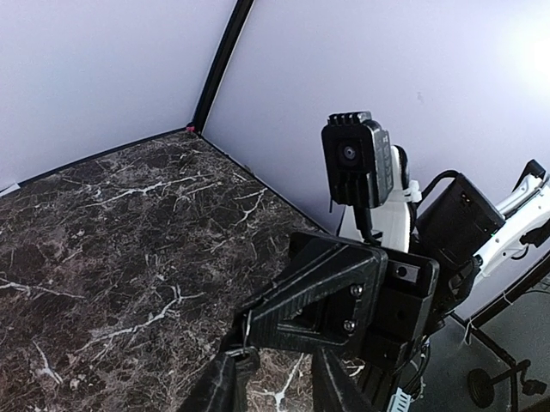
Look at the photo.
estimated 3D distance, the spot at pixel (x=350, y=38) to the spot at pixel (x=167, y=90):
47.0 cm
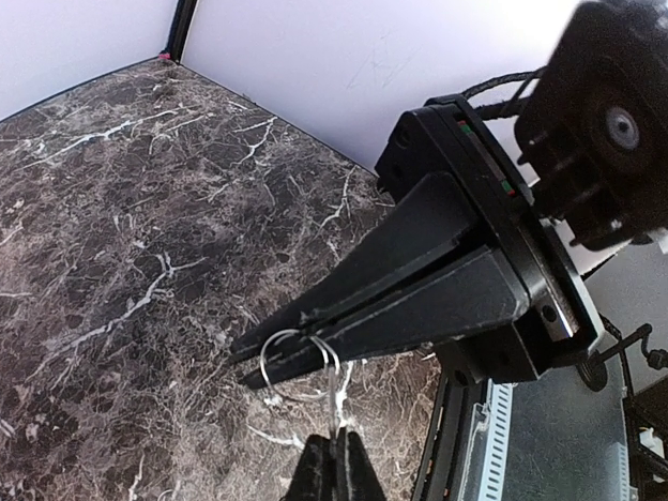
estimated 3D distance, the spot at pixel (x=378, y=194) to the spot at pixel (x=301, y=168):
14.0 cm
